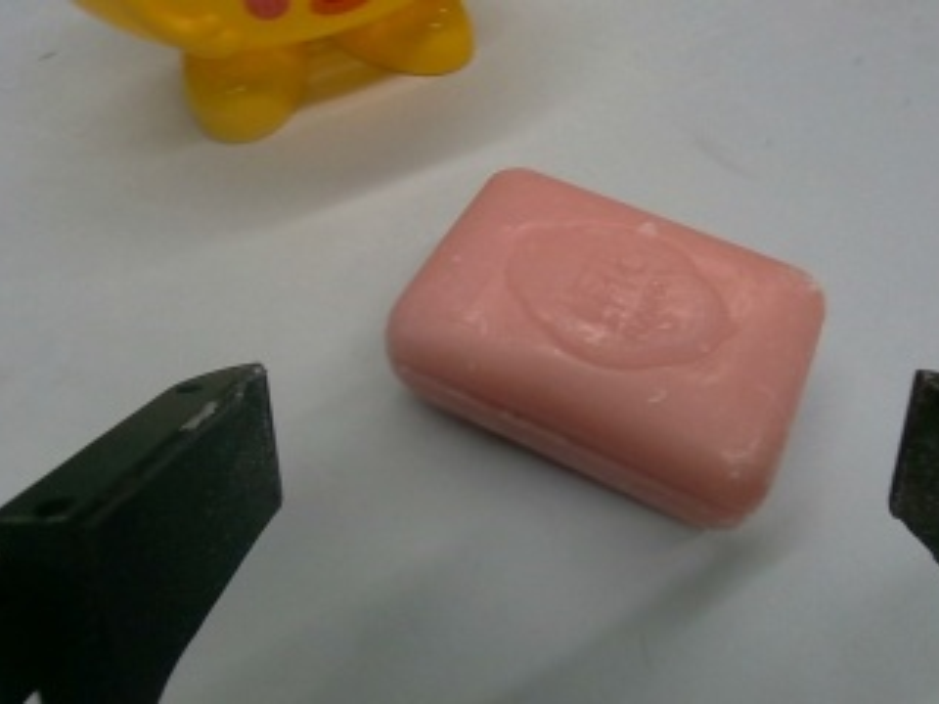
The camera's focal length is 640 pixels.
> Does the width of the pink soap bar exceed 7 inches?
nope
